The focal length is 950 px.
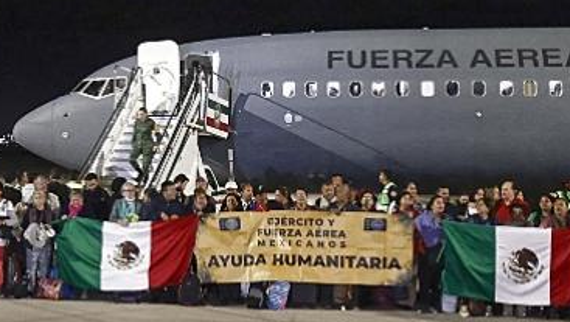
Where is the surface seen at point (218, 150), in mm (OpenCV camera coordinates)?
(-1515, -247, 21428)

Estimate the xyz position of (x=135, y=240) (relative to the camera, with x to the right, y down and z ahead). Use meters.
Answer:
(-2.17, 1.15, 13.76)

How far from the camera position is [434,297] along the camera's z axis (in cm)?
1370

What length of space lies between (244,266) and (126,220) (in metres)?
1.92

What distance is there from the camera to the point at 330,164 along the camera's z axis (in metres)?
21.6

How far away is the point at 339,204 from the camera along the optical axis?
14.0 metres

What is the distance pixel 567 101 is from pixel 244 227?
9969 mm

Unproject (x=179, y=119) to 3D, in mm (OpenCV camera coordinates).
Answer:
(-2220, -880, 19837)

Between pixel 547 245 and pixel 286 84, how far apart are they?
9485mm

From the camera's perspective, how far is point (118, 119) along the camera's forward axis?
21.2 meters

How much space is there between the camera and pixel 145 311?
42.4ft

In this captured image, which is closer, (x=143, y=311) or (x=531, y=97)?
(x=143, y=311)

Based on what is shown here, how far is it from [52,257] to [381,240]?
4.82 meters

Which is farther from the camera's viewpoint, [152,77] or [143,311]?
[152,77]

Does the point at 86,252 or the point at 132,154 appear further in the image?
the point at 132,154

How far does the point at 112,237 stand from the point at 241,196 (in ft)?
7.49

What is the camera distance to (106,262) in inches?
542

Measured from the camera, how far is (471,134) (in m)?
21.0

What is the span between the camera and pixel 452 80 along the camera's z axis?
69.2 ft

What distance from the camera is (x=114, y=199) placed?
48.7 ft

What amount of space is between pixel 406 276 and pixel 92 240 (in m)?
4.55
